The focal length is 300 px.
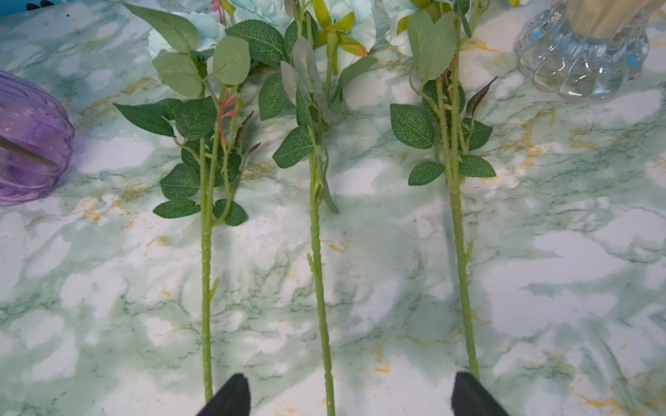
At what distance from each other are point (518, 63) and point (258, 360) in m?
0.307

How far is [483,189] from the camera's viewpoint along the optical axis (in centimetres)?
21.9

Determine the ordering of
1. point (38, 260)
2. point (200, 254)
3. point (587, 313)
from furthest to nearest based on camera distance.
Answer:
point (38, 260) → point (200, 254) → point (587, 313)

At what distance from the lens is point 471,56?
0.272m

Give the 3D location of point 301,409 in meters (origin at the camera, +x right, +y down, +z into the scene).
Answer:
(-0.019, 0.116, 0.181)

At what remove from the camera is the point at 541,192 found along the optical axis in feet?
0.693

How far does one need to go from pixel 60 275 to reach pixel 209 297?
139 mm

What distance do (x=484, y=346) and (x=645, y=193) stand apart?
0.152 metres

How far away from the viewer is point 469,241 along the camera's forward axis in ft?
0.674

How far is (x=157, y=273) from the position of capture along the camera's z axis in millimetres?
233

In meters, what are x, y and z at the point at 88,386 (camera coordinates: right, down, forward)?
(-0.168, 0.115, 0.207)

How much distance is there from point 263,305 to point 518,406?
6.54 inches

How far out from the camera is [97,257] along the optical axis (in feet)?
0.812

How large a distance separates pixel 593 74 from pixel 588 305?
0.171 metres

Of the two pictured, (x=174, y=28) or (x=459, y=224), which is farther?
(x=174, y=28)

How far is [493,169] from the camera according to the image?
8.16 inches

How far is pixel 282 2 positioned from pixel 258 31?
3.6cm

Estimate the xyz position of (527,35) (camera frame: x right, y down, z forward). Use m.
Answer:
(0.172, -0.142, 0.264)

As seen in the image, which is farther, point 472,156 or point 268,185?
point 268,185

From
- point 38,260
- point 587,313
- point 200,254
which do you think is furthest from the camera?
point 38,260

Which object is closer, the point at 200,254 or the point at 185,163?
the point at 200,254

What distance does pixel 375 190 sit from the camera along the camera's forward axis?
23.3 centimetres

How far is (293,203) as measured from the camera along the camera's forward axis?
0.239m
